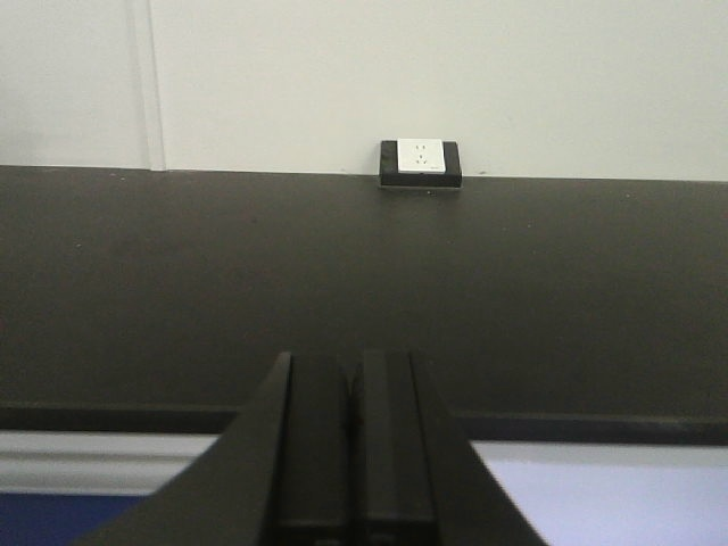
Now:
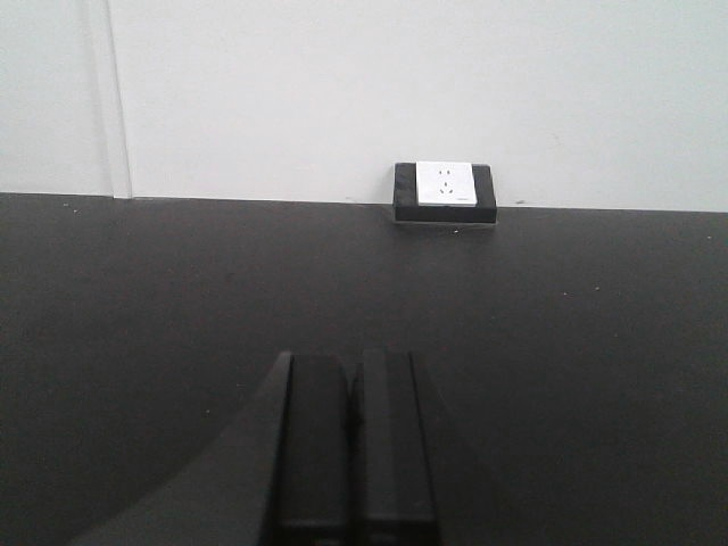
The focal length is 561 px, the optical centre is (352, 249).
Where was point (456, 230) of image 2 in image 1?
[429, 192]
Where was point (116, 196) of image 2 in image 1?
[153, 169]
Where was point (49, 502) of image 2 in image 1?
[160, 326]
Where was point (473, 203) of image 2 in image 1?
[443, 170]
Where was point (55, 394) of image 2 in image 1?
[146, 280]
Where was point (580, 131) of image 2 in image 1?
[529, 114]
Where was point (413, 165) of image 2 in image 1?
[395, 142]
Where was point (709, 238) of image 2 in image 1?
[627, 196]
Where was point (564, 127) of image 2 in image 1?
[516, 111]
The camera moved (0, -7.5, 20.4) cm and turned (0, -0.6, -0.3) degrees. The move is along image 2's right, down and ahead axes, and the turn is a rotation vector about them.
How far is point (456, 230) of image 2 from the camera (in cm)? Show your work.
In image 1: (429, 192)
Lens distortion: small
Corrected for the turn = (429, 192) rotated by (0, 0.6, 0.3) degrees = (435, 192)
Shift in y = 192 - 230 = -38 px
Pixels from centre = 192 - 249 = -57 px
Depth = (focal length × move down - pixels from centre × move ahead) / shift = (561 × (-7.5) - (-57) × 20.4) / (-38) = (-4207.5 - (-1162.8)) / (-38) = -3044.7 / (-38) = 80.1 cm
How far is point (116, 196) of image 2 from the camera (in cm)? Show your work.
In image 1: (153, 169)
Lens distortion: small
Corrected for the turn = (153, 169) rotated by (0, 0.6, 0.3) degrees = (160, 168)
Shift in x = 160 - 116 = 44 px
Pixels from centre = 160 - 352 = -192 px
Depth = (focal length × move right - pixels from centre × move ahead) / shift = (561 × 0 - (-192) × 20.4) / 44 = (0 - (-3916.8)) / 44 = 3916.8 / 44 = 89.0 cm
